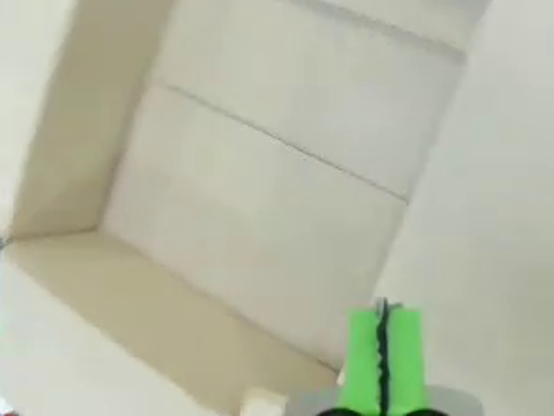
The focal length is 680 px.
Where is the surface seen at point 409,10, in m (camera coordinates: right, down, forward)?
(0.081, -0.122, 0.399)

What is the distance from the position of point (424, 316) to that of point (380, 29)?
0.193 meters

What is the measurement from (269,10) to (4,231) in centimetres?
23.6

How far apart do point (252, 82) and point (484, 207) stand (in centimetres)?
21.6

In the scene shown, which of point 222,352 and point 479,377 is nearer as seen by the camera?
point 479,377

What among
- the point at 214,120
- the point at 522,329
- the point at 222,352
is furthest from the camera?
the point at 214,120

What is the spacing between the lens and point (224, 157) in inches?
18.31

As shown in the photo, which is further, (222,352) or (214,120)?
(214,120)

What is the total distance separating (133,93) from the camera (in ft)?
1.611

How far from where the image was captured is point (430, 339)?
30.3cm

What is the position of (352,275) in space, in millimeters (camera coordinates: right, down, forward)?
(47, 43, 423)

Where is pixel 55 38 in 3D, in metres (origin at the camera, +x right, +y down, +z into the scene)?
(-0.144, -0.106, 0.408)

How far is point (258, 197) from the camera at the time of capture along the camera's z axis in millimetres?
454

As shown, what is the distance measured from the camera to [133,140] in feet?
1.651

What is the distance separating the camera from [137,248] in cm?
50.5

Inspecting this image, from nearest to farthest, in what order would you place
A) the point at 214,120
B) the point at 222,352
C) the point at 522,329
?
1. the point at 522,329
2. the point at 222,352
3. the point at 214,120

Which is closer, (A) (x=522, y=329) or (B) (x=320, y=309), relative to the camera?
(A) (x=522, y=329)

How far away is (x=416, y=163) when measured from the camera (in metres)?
0.400

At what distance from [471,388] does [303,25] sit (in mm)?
258

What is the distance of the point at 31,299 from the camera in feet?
1.379

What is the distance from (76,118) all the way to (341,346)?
0.773 feet

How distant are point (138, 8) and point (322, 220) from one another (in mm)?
197

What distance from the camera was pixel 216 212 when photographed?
0.470 m
